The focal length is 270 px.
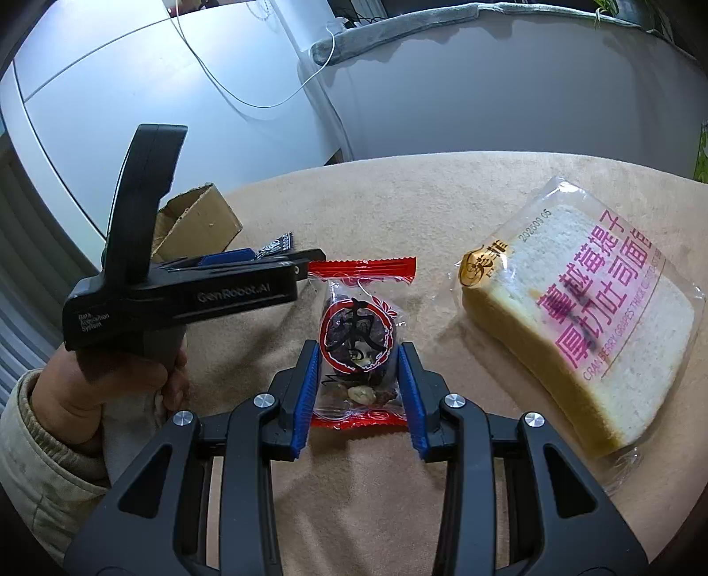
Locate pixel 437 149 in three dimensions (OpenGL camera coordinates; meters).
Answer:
(0.214, 0.336, -0.628)

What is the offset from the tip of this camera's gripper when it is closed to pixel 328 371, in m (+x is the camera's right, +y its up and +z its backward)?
(-0.013, -0.004, 0.013)

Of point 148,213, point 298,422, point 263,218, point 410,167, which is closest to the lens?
point 298,422

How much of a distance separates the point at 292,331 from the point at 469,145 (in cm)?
63.9

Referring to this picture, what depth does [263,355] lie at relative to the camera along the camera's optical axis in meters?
0.160

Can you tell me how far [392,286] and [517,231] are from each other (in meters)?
0.066

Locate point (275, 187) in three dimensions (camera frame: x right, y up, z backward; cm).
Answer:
(-10.5, 12.3, -33.7)

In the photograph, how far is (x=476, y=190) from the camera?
193 mm

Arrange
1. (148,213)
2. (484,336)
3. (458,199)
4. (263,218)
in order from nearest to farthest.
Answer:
(148,213)
(484,336)
(458,199)
(263,218)

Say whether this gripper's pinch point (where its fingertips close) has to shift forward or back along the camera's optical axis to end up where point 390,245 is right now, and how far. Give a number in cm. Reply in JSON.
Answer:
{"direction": "forward", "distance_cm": 5.6}

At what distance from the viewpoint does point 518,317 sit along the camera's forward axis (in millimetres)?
90

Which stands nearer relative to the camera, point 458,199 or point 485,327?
point 485,327

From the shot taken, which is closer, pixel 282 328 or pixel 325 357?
pixel 325 357

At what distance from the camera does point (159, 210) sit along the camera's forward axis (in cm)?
32.8

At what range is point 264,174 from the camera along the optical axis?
0.530m

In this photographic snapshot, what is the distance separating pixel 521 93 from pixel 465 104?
14.0cm

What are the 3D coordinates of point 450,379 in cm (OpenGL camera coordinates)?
(4.3, -4.5, -11.3)

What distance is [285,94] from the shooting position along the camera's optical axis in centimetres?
53.2

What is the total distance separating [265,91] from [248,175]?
21.1 centimetres

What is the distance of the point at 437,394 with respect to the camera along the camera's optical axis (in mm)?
84

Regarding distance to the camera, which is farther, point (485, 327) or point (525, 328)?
point (485, 327)

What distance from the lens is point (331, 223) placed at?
23.0cm

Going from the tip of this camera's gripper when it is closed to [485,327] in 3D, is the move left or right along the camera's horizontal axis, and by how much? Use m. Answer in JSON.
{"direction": "right", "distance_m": 0.060}

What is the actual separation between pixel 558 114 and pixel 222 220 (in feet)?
2.279

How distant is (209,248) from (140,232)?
7.02 inches

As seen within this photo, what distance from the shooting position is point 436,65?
1.493 feet

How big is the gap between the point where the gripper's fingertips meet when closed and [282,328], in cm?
6.3
